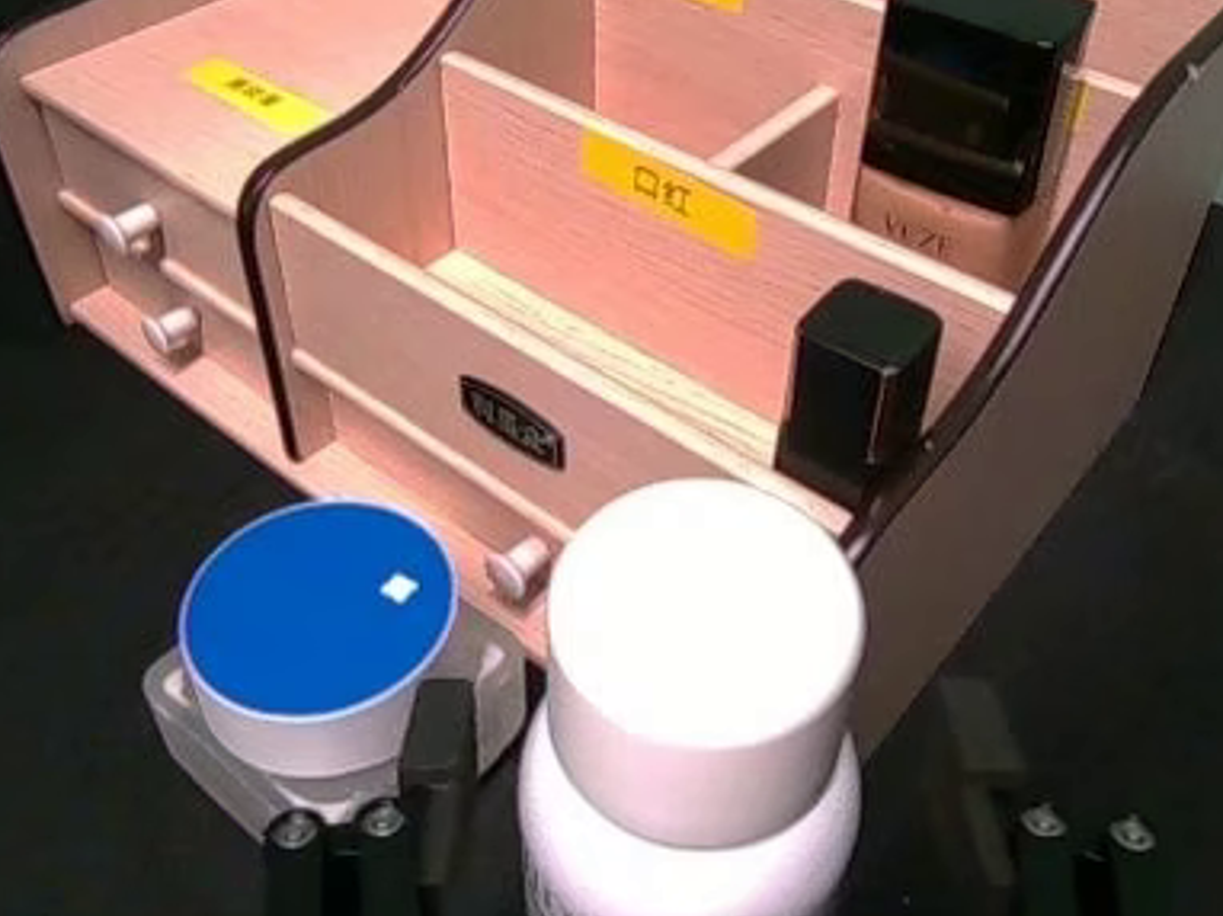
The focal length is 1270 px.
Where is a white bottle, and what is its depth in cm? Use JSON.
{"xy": [693, 770], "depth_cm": 13.0}
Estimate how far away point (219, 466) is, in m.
0.346
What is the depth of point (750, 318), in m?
0.287
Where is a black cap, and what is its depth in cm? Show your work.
Pixel: (978, 43)
Endpoints: (882, 54), (1056, 108)
Span in the image = √((1056 - 882)² + (108 - 54)²) = 182 px
Actual span ≈ 3.7 cm
Distance = focal length · actual span / span in the image = 1270 · 3.7 / 182 = 25.8 cm
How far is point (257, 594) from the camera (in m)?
0.247
